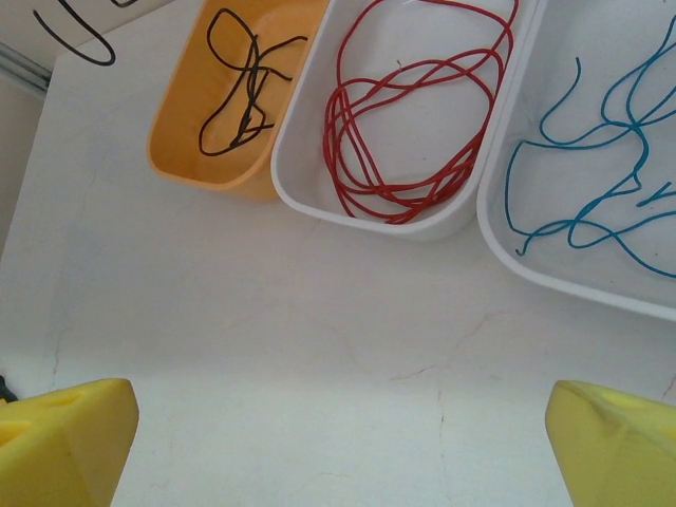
- How far is the surface at [506, 354] from where the picture was taken in centimetres? Roughly is fine.
- 27 cm
- Along the viewing direction, how far away is the surface at [551, 49] in centimetres? Roughly is fine.
- 28 cm
- Camera-to-surface at [373, 130] range in centimetres? Roughly is fine.
- 36 cm
- From this vantage point, how far off is the surface at [86, 362] in centimetres? Roughly is fine.
- 47 cm
- Please tell me whether the surface at [74, 76] or the surface at [620, 286] is farther from the camera.
- The surface at [74, 76]
- What's the distance to the surface at [74, 114] from the camera position in centimetres? Roughly is fine.
- 63 cm
- Distance of the surface at [506, 354] relative to the surface at [86, 362] in centimetres? Roughly is fine.
- 45 cm
- Estimate the distance that separates the surface at [551, 49] and the surface at [74, 114]. [centimetres] Roughly is fine.
- 65 cm
